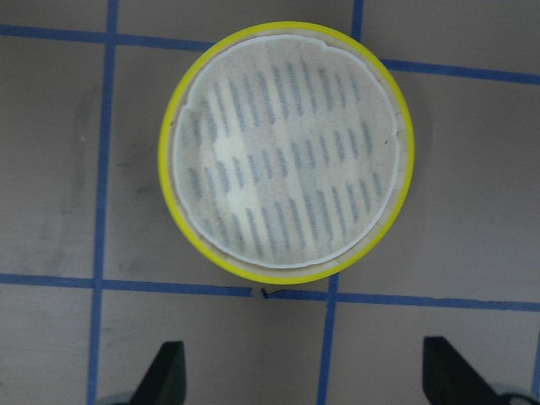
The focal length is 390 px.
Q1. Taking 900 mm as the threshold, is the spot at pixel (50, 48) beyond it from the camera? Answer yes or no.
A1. no

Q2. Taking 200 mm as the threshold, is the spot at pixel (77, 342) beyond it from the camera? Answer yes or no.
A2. yes

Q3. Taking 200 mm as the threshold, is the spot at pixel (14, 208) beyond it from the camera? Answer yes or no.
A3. yes

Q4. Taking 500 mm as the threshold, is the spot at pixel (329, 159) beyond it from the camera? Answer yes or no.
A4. no

